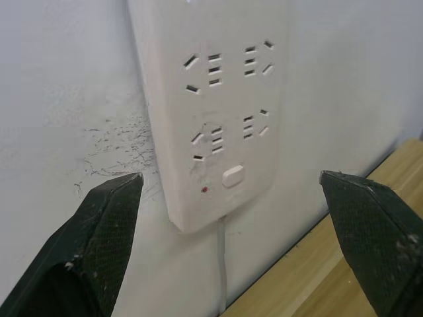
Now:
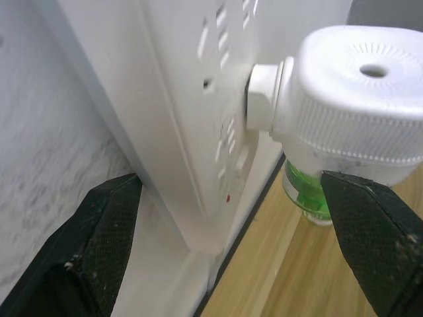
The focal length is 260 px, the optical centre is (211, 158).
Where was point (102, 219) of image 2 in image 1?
on the gripper
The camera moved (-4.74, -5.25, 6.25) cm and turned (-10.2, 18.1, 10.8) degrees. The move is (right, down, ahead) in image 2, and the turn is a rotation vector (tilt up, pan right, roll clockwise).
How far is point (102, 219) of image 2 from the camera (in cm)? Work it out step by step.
In image 1: it moves with the camera, so can't triangulate
Depth: about 6.6 cm
